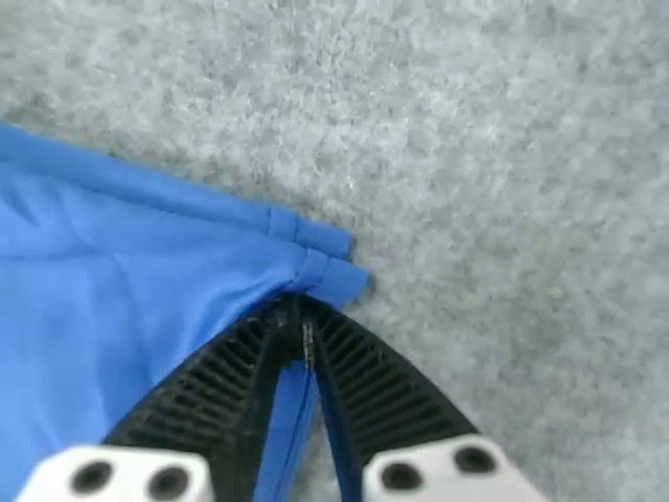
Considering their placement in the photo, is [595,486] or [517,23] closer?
[517,23]

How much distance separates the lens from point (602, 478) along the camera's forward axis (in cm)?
15.2

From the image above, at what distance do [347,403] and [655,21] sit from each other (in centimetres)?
11.3

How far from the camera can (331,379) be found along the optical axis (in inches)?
3.91

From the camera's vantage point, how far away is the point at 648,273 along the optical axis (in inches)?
5.21

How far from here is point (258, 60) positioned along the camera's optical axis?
110 mm

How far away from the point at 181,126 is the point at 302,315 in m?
0.06

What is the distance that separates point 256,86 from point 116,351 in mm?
80

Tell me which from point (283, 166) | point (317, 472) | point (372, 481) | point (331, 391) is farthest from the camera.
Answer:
point (317, 472)

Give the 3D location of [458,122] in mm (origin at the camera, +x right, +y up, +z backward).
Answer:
(32, 30, -116)

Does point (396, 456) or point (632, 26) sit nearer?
point (396, 456)

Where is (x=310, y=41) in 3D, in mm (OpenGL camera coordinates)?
(-4, 46, -109)

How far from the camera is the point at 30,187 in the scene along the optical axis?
115mm

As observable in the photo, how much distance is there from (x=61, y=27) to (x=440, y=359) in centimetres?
12.7

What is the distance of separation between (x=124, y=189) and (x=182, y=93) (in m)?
0.03

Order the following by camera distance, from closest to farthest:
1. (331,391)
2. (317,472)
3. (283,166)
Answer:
(331,391), (283,166), (317,472)

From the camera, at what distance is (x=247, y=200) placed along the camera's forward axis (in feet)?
0.40

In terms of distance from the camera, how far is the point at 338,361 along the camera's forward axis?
0.343ft

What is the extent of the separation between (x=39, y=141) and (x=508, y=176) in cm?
11.4

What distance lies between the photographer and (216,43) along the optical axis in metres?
0.11

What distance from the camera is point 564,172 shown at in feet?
0.40

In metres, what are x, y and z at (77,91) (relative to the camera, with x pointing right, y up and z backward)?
(-0.059, 0.036, -0.112)

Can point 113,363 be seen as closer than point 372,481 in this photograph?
No
